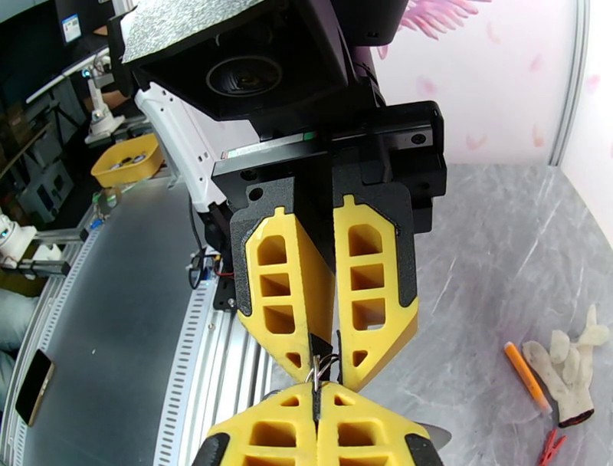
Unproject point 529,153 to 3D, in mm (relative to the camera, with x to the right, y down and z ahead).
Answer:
(576, -218, 699)

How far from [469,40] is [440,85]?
0.437 ft

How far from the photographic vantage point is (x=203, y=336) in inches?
17.75

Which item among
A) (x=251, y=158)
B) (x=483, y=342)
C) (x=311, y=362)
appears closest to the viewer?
(x=311, y=362)

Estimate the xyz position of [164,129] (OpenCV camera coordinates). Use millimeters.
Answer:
(-193, -136, 366)

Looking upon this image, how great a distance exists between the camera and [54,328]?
0.461m

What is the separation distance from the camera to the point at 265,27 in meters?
0.051

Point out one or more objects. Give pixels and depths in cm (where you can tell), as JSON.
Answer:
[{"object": "red clip", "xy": [548, 447]}, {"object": "beige glove", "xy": [572, 375]}, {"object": "orange pen", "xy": [525, 375], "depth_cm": 33.5}, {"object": "little silver ring", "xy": [323, 369]}]

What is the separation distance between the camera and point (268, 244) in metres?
0.112

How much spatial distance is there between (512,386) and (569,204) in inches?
18.90

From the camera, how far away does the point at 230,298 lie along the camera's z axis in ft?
1.597

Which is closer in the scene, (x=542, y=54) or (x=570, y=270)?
(x=570, y=270)

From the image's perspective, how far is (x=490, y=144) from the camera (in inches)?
27.47

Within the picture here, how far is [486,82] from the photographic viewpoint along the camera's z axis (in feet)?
1.935

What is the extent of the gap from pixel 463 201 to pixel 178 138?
52.9 centimetres

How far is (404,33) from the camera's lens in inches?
21.21

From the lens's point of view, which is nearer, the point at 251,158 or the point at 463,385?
the point at 251,158

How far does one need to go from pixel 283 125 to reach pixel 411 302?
8.5cm
